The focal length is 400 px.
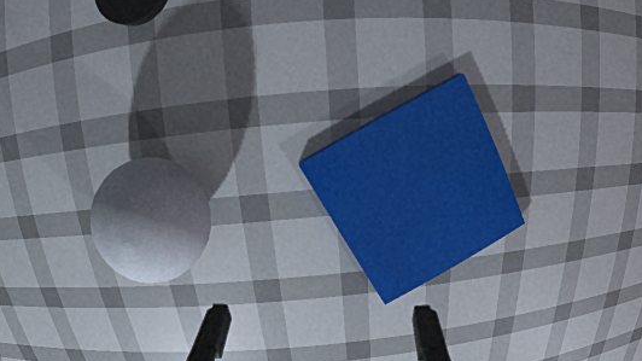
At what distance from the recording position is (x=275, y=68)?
198 millimetres

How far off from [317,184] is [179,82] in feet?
0.30

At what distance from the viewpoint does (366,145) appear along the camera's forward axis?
7.94 inches

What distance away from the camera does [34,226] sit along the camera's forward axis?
0.21 m

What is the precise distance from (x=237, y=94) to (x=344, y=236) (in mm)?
94

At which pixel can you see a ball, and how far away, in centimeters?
[150,220], 15.6 centimeters

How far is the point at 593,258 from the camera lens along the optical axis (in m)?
0.24

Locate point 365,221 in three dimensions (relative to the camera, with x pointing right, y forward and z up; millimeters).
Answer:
(24, 213, -22)

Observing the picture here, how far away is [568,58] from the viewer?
0.20 m

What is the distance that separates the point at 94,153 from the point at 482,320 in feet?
0.87

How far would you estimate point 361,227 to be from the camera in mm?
213

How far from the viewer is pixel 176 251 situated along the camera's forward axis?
6.47 inches

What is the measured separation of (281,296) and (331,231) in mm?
51

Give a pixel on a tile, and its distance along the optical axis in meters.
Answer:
(416, 188), 0.209 meters

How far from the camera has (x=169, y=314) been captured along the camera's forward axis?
0.23 metres

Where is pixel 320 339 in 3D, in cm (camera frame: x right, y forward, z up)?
(-0.1, 24.1, -10.1)
